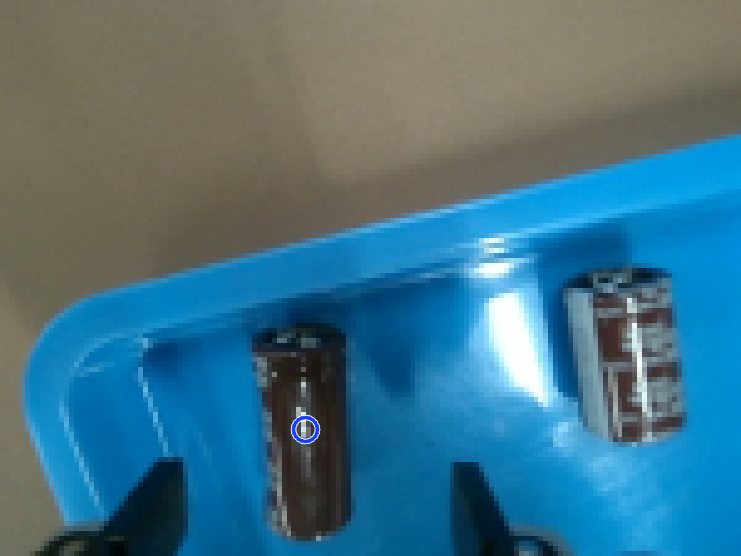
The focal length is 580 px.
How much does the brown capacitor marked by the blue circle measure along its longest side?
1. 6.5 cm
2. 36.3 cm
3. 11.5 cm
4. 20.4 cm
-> 1.
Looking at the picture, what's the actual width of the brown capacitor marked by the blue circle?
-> 2.5 cm
